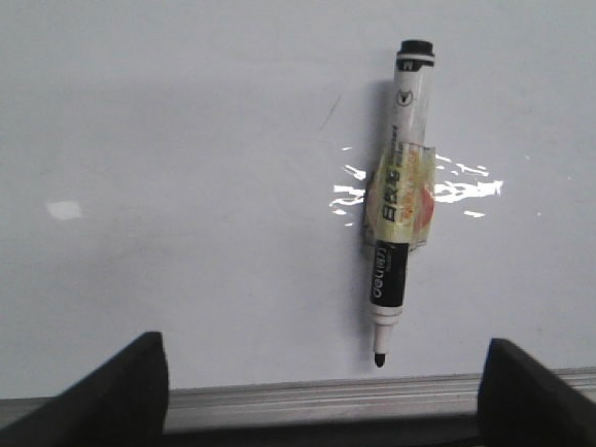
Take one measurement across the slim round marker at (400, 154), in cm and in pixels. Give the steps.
True size ≈ 13.3 cm
Endpoints: (374, 360), (416, 40)
Apparent size = √((416 − 374)² + (360 − 40)²) = 323 px
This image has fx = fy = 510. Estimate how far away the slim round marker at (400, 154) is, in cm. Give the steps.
Depth = focal length × true size / apparent size = 510 × 13.3 / 323 = 21.0 cm
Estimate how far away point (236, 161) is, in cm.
22.5
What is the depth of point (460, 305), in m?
0.239
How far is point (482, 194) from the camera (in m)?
0.233
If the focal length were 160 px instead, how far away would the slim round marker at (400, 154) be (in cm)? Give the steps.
Depth = focal length × true size / apparent size = 160 × 13.3 / 323 = 6.6 cm
